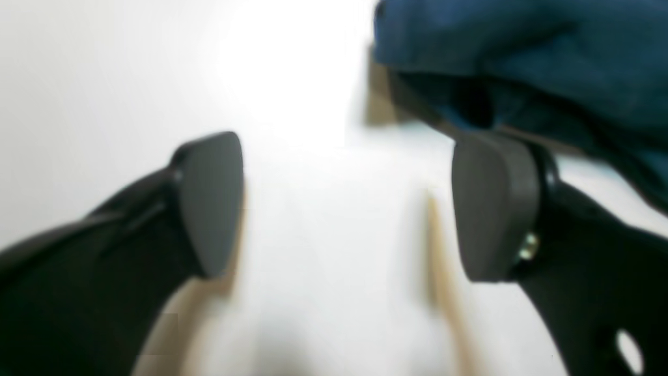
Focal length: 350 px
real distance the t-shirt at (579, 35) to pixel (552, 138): 5.4 cm
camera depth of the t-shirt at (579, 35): 11.1 cm
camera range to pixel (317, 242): 14.6 cm
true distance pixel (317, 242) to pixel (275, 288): 2.5 cm
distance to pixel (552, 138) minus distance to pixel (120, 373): 8.5 cm
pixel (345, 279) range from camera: 14.7 cm
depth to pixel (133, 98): 14.1 cm
